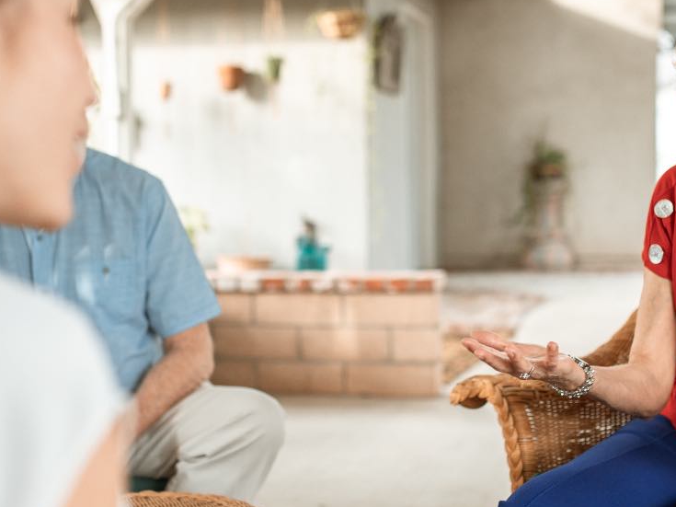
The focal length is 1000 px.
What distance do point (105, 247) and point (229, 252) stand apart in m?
6.26

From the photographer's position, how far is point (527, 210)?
34.3 ft

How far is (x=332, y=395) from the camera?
4.54 meters

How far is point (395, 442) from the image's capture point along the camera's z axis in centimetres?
379

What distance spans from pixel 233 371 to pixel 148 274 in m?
2.55

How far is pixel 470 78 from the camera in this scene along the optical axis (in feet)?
34.6

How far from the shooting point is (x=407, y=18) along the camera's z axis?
9509 mm

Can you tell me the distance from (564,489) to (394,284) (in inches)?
114

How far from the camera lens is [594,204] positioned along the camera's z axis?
10.3 metres

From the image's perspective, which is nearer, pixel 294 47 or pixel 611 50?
pixel 294 47

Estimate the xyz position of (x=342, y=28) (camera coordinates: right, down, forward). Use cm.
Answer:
(4, -172, 771)

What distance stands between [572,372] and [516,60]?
30.3 ft

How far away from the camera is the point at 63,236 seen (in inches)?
79.4

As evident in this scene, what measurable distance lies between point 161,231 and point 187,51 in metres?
6.36

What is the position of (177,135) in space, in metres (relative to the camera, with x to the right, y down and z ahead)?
(-1.31, -0.96, 8.29)

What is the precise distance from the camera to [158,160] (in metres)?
8.35

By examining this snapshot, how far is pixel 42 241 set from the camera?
1995 mm

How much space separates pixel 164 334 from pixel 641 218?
8625 millimetres

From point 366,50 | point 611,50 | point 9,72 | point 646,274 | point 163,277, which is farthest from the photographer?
point 611,50

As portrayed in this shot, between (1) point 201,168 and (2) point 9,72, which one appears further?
(1) point 201,168

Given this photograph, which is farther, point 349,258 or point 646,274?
point 349,258

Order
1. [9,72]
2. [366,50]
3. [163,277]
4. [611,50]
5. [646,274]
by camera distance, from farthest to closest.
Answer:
[611,50] → [366,50] → [163,277] → [646,274] → [9,72]

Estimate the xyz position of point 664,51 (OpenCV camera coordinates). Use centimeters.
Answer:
(351, -218, 1066)
